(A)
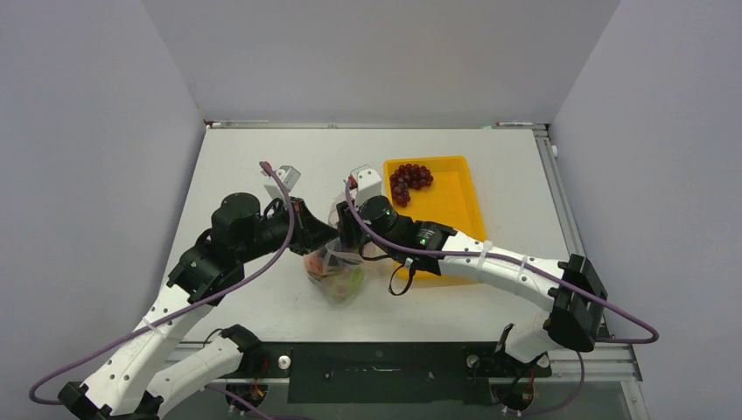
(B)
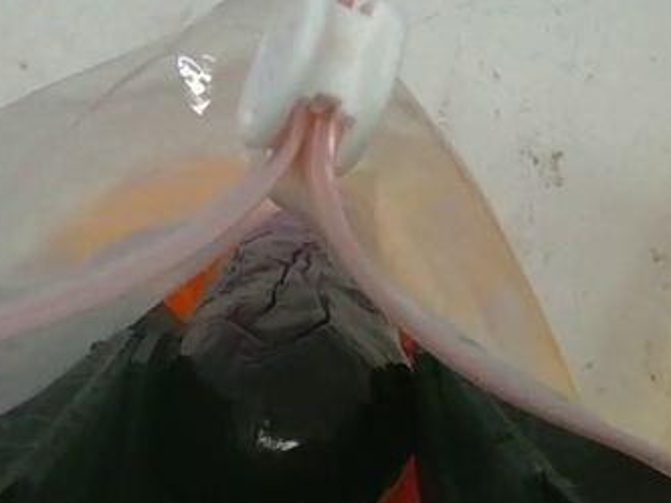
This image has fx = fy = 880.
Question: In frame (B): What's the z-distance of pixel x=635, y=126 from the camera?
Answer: 36.4 centimetres.

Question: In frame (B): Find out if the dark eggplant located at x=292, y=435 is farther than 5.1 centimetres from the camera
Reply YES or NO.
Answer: YES.

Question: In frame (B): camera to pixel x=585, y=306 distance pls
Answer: 34.8 centimetres.

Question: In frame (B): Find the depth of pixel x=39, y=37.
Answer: 39.6 centimetres.

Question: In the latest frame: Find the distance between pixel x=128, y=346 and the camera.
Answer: 13.2 centimetres.

